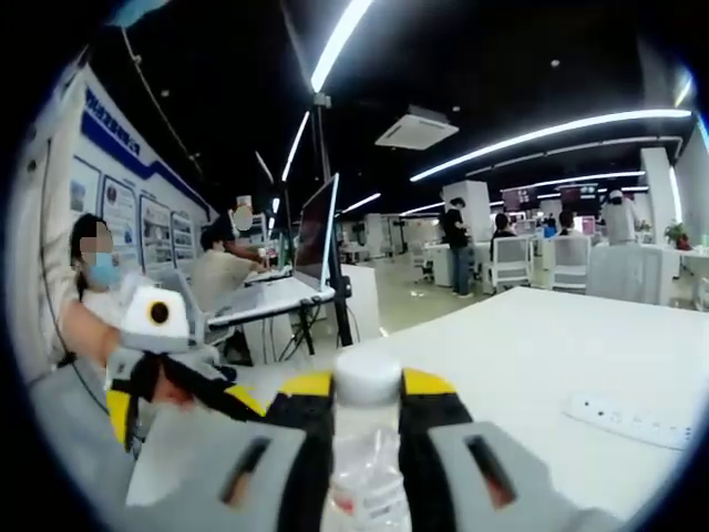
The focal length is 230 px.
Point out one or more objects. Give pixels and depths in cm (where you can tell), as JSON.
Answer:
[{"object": "white table", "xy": [532, 333], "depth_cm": 42.7}, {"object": "white power strip", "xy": [632, 421]}, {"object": "clear plastic bottle", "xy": [366, 454]}]

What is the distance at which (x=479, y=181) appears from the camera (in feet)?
16.49

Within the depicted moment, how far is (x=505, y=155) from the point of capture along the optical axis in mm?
3945

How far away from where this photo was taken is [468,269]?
10.805ft

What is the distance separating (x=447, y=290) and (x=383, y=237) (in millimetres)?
2324

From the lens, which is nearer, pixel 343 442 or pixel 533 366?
pixel 343 442

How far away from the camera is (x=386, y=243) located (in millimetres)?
5553

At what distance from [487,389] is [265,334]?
1.68 meters

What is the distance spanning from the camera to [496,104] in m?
2.16

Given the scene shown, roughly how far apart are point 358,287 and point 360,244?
3614mm

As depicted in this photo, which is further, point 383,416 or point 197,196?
point 197,196

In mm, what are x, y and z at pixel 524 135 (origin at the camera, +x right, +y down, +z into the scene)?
(2572, -2161, 2598)

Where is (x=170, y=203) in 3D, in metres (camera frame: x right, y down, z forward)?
(-3.024, -1.037, 2.545)

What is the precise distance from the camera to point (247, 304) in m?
0.45

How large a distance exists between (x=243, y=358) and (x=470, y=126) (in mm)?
4216

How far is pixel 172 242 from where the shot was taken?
2610 mm

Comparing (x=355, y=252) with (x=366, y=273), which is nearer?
(x=366, y=273)

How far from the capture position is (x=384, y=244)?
5550mm
